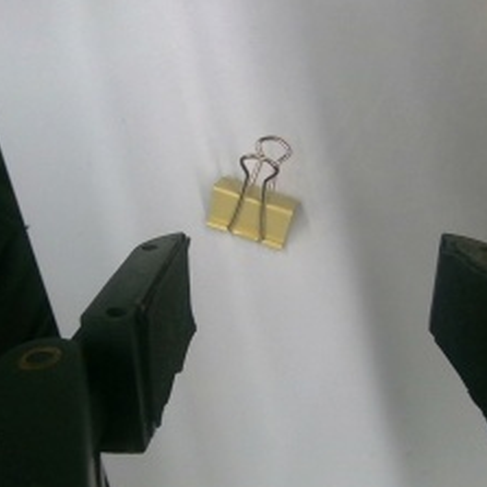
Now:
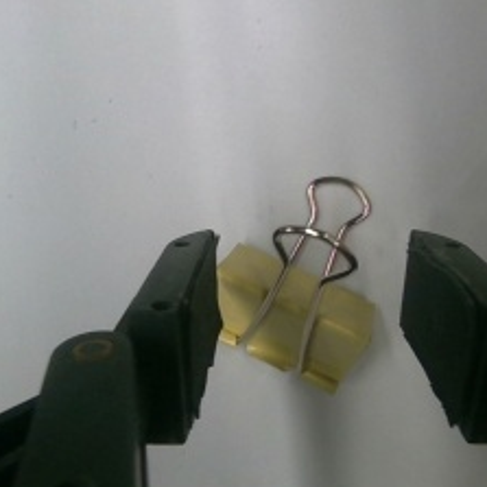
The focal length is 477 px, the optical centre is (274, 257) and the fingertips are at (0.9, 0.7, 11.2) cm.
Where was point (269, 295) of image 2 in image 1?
[240, 196]
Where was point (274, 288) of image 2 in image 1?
[242, 191]
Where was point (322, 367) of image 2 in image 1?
[271, 233]
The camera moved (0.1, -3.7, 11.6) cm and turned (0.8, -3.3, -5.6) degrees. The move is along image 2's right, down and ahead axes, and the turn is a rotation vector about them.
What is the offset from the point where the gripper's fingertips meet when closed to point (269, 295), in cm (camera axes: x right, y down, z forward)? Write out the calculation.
In image 1: (240, 196)
Lens distortion: small
Corrected for the turn = (240, 196) rotated by (-0.8, 3.3, 5.6) degrees = (273, 201)
Parallax in y = 201 − 295 = -94 px
Pixels from centre = 201 − 257 = -56 px
Depth = (focal length × move down − pixels from centre × move ahead) / parallax = (477 × (-3.7) − (-56) × 11.6) / (-94) = (-1764.9 − (-649.6)) / (-94) = -1115.3 / (-94) = 11.9 cm
Right of the camera = (x − centre x) × depth / focal length = (269 − 274) × 11.9 / 477 = -0.1 cm
Down from the camera = (y − centre y) × depth / focal length = (295 − 257) × 11.9 / 477 = 0.9 cm
From the fingertips = (right, down, depth) − fingertips = (-0.1, 0.9, 11.9) − (0.9, 0.7, 11.2) = (-1.0, 0.2, 0.7) cm
Would closing now pinch that exact spot? yes
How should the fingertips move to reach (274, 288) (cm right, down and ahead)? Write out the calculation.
In image 1: (242, 191)
Lens distortion: small
Corrected for the turn = (242, 191) rotated by (-0.8, 3.3, 5.6) degrees = (276, 196)
Parallax in y = 196 − 288 = -92 px
Pixels from centre = 196 − 257 = -61 px
Depth = (focal length × move down − pixels from centre × move ahead) / parallax = (477 × (-3.7) − (-61) × 11.6) / (-92) = (-1764.9 − (-707.6)) / (-92) = -1057.3 / (-92) = 11.5 cm
Right of the camera = (x − centre x) × depth / focal length = (274 − 274) × 11.5 / 477 = 0.0 cm
Down from the camera = (y − centre y) × depth / focal length = (288 − 257) × 11.5 / 477 = 0.7 cm
From the fingertips = (right, down, depth) − fingertips = (0.0, 0.7, 11.5) − (0.9, 0.7, 11.2) = (-0.9, 0.0, 0.3) cm
Would closing now pinch that exact spot? yes
